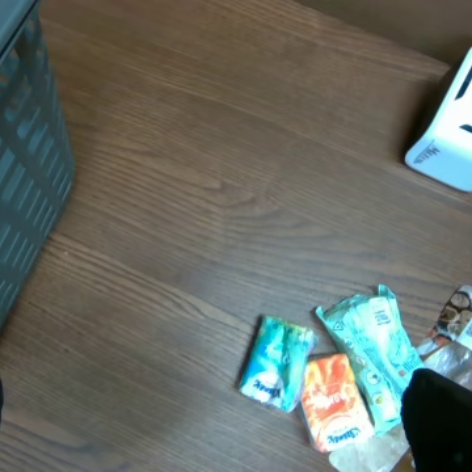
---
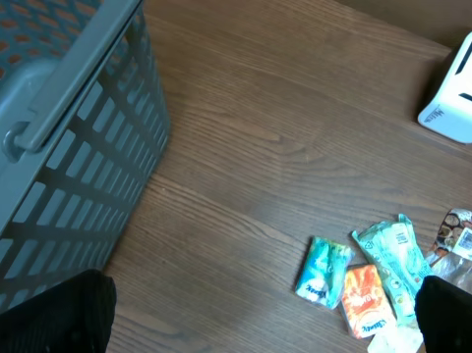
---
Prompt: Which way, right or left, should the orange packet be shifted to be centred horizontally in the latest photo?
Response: Left.

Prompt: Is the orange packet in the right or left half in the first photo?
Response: Right.

